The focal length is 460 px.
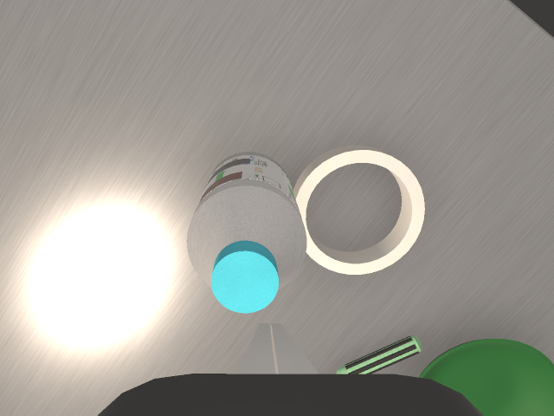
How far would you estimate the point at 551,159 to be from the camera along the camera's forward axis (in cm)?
35.5

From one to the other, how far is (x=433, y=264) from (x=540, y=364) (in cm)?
11.7

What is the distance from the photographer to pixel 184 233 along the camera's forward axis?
14.07 inches

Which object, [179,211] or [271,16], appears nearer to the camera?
[271,16]

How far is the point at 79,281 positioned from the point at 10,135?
4.92 inches

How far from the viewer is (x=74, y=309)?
14.63 inches

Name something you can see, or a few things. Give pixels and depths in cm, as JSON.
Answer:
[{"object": "bowl", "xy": [500, 378], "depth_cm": 40.3}, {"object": "bottle", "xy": [247, 232], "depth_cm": 21.7}, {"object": "screwdriver", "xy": [383, 357], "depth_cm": 38.3}]

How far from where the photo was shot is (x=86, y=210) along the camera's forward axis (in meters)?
0.35

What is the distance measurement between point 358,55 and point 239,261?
0.20 metres

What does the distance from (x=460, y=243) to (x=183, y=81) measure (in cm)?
24.5

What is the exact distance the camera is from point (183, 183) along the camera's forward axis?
13.62 inches

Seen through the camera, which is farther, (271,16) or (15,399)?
(15,399)

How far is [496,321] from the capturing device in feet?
1.28

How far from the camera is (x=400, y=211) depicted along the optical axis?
14.19 inches

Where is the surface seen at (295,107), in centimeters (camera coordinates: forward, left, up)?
(33.4, -1.3, 7.3)

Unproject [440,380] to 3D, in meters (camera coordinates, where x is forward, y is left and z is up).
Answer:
(0.401, -0.138, -0.146)

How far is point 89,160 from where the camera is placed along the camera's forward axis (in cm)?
33.7
